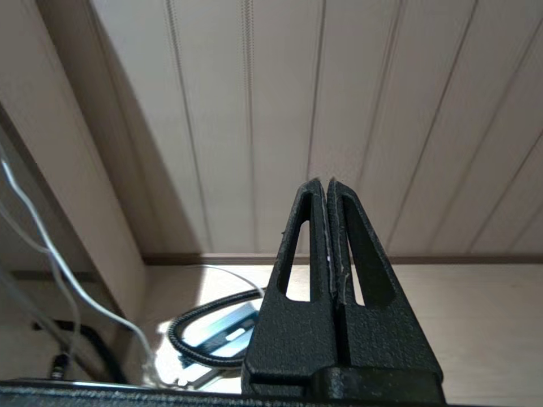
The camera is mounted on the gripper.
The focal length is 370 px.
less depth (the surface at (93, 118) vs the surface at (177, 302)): The surface at (93, 118)
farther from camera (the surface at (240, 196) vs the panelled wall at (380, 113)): The surface at (240, 196)
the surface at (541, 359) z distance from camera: 69cm
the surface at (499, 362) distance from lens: 69cm
